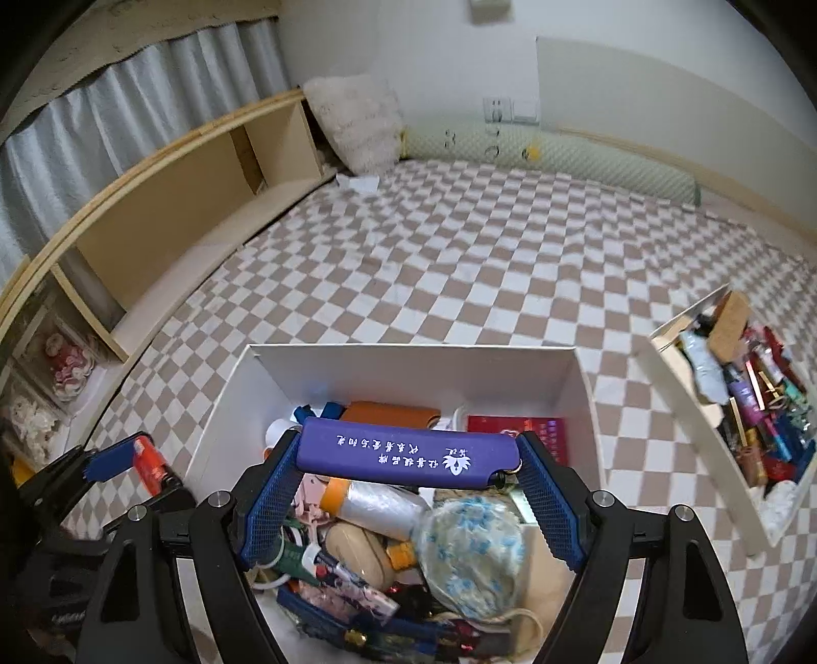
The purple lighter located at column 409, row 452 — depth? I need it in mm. 103 millimetres
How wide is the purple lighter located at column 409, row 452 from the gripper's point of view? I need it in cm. 2.0 centimetres
